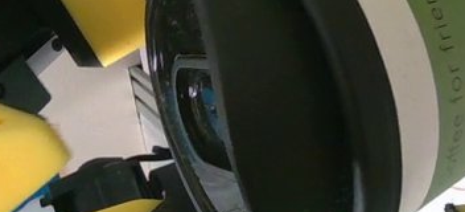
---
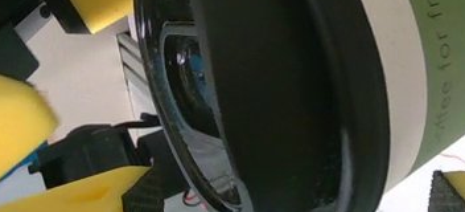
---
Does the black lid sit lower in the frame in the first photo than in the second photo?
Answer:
Yes
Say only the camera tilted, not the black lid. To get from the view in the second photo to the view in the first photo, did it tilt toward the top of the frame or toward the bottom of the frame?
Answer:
Toward the top of the frame
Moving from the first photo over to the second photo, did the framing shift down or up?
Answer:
Down
